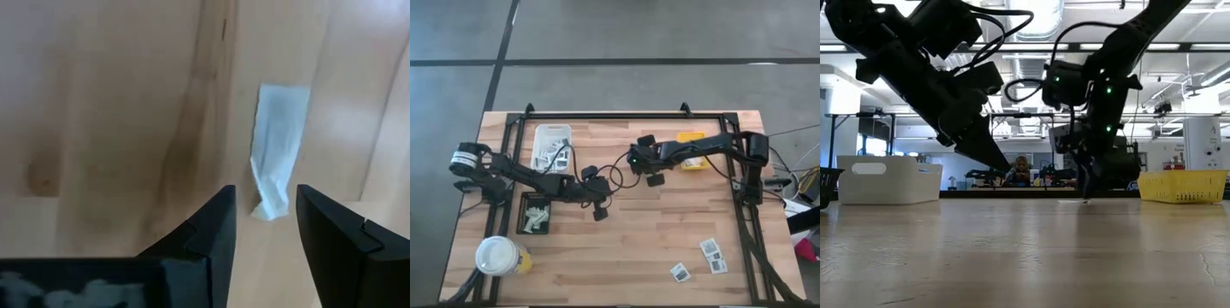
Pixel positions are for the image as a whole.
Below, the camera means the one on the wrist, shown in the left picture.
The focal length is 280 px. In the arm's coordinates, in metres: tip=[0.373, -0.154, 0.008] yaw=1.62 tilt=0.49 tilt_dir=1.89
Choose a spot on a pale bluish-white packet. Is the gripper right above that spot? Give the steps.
Pale bluish-white packet: pixel (277, 146)
Spot straight below the gripper: (255, 188)
Offset right in the image ≈ 0.011 m
Offset up in the image ≈ 0.017 m
Image right, in the arm's axes = (cos(yaw), sin(yaw)) = (cos(1.62), sin(1.62)) = (-0.049, 0.999)
Image up, in the arm's axes = (-sin(yaw), cos(yaw)) = (-0.999, -0.049)
Move = offset right × image right + offset up × image up = 0.011 × (-0.049, 0.999) + 0.017 × (-0.999, -0.049) = (-0.018, 0.010) m
Target = tip + move = (0.373, -0.154) + (-0.018, 0.010) = (0.355, -0.144) m
Length of the move = √((-0.018)² + 0.010²) = 0.021 m
Lined up (within 0.02 m)? 0.021 ≥ 0.02, so no
